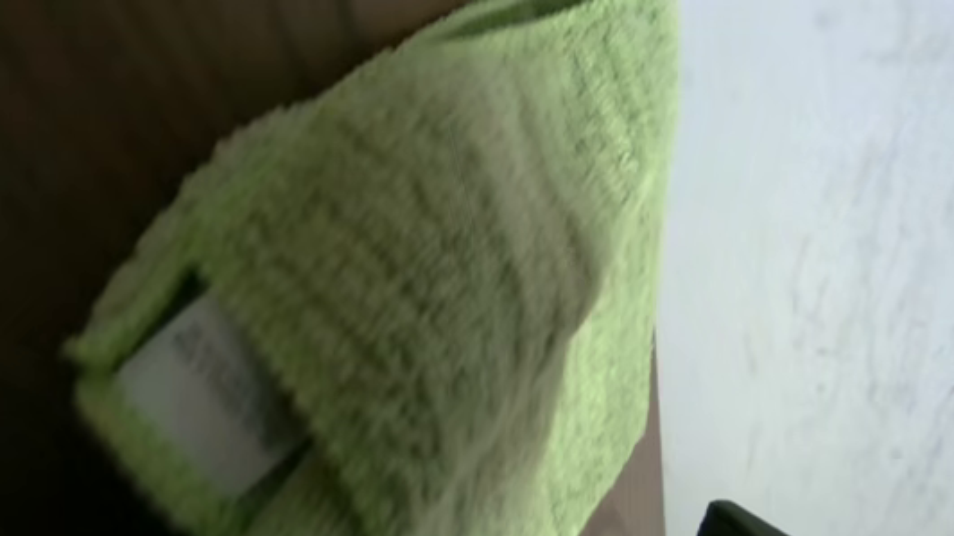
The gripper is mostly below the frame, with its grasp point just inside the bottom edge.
Seen from the wrist camera, the tag is offset from the fingertips by 2.8 centimeters to the left.
In this camera frame, the fingers aim at the tag once they move up.
